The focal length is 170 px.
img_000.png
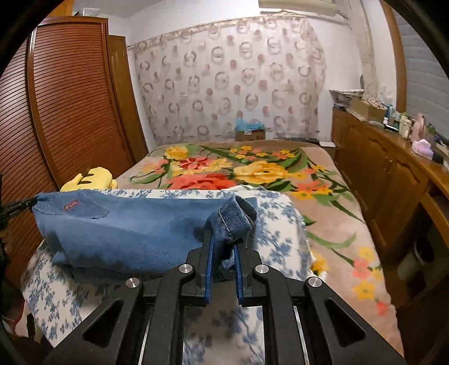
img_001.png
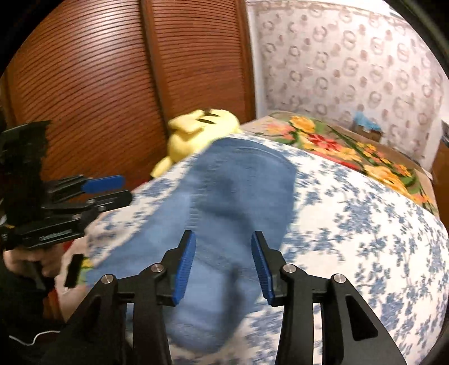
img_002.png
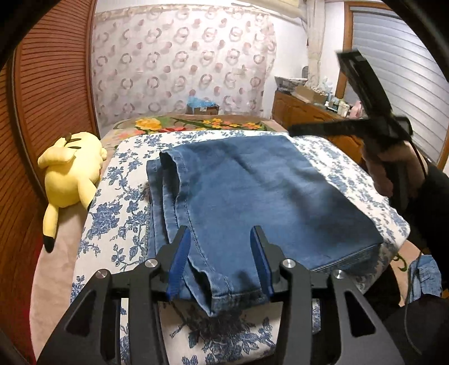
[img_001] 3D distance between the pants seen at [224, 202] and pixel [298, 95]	210 centimeters.
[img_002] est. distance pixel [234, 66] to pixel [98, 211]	216 centimeters.
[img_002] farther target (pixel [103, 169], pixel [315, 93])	Pixel [315, 93].
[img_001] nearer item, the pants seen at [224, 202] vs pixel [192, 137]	The pants seen at [224, 202].
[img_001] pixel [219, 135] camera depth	70 centimeters.
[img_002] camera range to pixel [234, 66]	171 centimeters.
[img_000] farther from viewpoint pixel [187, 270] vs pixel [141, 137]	Pixel [141, 137].
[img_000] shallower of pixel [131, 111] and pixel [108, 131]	Pixel [108, 131].
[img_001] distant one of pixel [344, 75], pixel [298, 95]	Pixel [298, 95].
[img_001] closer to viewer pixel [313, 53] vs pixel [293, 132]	Pixel [293, 132].
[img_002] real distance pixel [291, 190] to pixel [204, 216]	11 centimeters.
